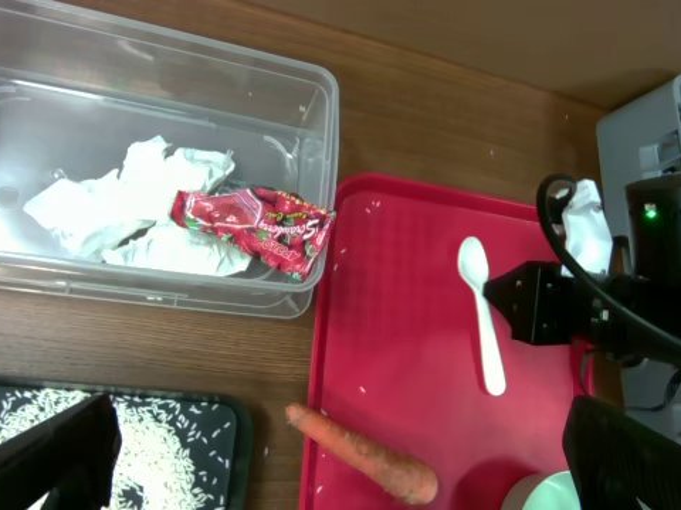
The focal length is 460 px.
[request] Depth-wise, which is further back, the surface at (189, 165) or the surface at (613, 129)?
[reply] surface at (613, 129)
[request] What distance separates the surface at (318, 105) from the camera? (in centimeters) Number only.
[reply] 39.2
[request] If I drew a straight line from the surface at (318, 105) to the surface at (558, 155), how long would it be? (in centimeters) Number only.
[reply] 32.5
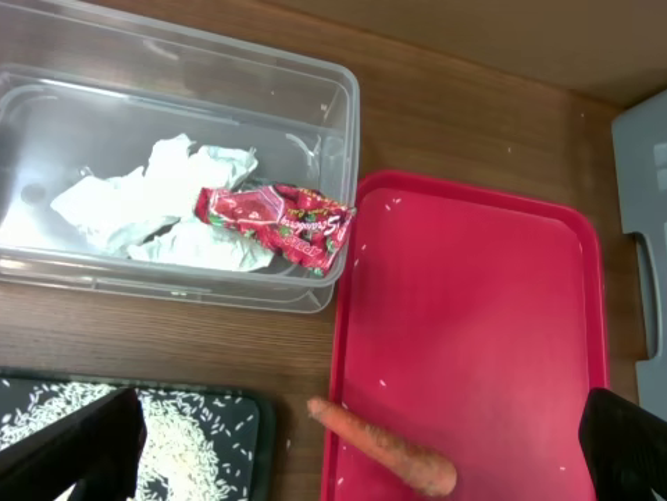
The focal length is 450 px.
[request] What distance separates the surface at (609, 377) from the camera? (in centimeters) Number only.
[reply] 47.0
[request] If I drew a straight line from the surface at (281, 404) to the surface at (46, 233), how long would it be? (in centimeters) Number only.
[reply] 24.5
